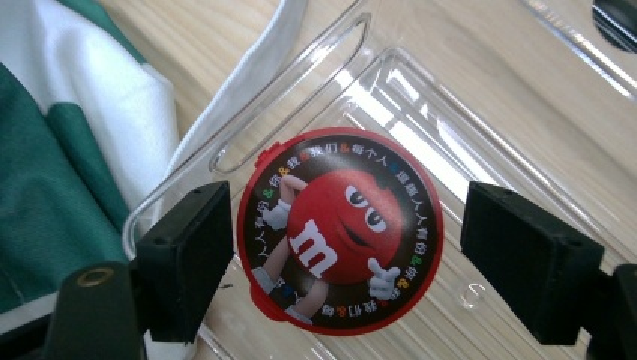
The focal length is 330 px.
### Could you estimate how far the round red-lidded candy tub seen at (x=341, y=228) is from the camera?
(a) 8.3 cm
(b) 17.4 cm
a

### Measure the straight-line distance from the round red-lidded candy tub seen at (x=341, y=228) to pixel (x=510, y=90).
(a) 16.0 cm
(b) 24.0 cm
a

### Is pixel (x=337, y=284) less than 6.4 cm from the camera?
(a) Yes
(b) No
b

### I'm trying to figure out how much farther back pixel (x=510, y=90) is than pixel (x=205, y=200). Any idea?
(a) 1.8 cm
(b) 5.9 cm
(c) 10.5 cm
(d) 3.3 cm
c

### Figure out the depth difference between pixel (x=323, y=303) and the closer pixel (x=579, y=281)
(a) 5.0 cm
(b) 3.3 cm
b

